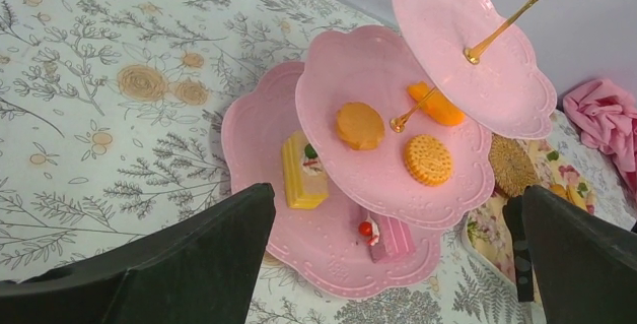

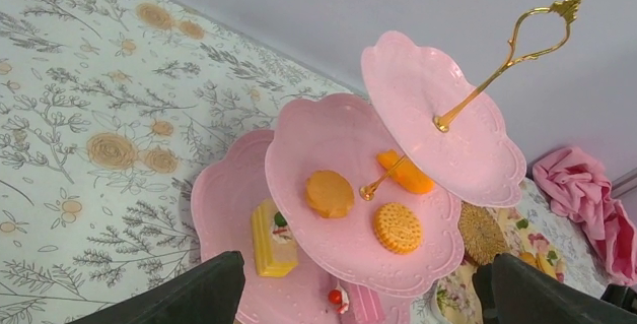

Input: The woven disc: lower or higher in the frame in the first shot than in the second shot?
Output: Higher.
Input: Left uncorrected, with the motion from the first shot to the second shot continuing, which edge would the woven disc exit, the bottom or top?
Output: Bottom.
